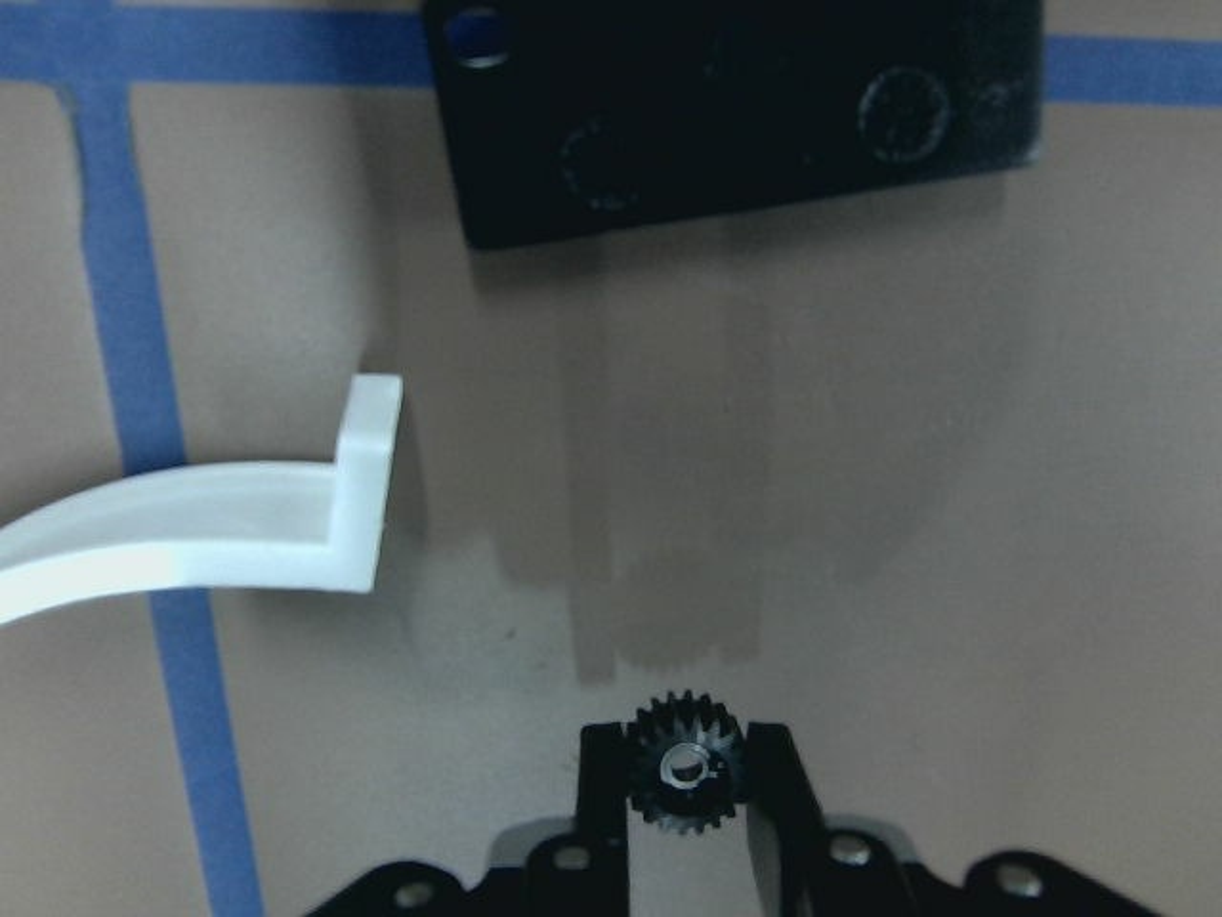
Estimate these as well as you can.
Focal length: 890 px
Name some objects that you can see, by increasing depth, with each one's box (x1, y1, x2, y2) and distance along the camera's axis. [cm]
black rectangular plate: [424, 0, 1043, 248], 12.4 cm
white curved plastic part: [0, 374, 403, 625], 13.0 cm

